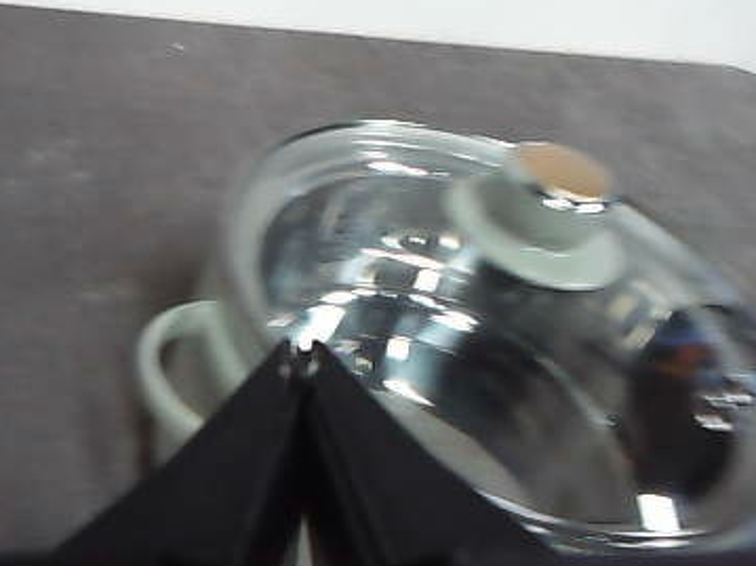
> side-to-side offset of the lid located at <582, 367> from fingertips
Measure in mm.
right: 139
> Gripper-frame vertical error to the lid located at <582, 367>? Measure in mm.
down: 181
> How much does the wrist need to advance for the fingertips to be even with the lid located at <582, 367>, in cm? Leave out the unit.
29.4
